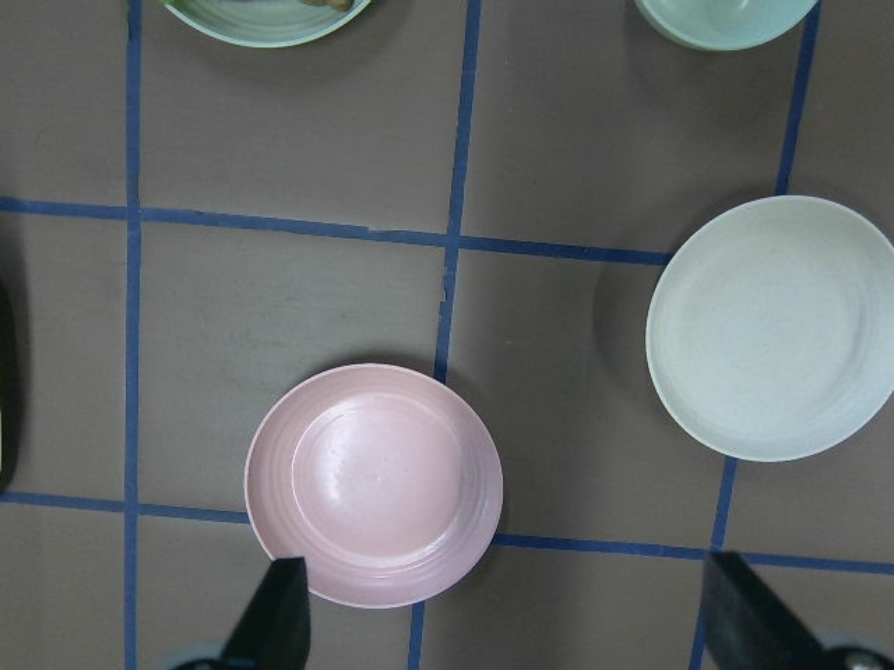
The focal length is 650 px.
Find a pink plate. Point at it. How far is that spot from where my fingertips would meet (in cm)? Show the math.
Where the fingertips would meet: pixel (500, 569), depth ~ 16.0 cm
Pink plate: pixel (373, 475), depth ~ 52.4 cm
Forward = object depth - fingertip depth = 52.4 - 16.0 = 36.4 cm
Right of the fingertips ~ -7.5 cm
Down from the fingertips ~ 5.4 cm
Straight-line distance = sqrt(forward**2 + right**2 + down**2) = sqrt(36.4**2 + (-7.5)**2 + 5.4**2) = 37.6 cm
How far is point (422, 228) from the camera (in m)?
0.49
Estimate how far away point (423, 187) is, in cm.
48.6
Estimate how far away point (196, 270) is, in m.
0.50
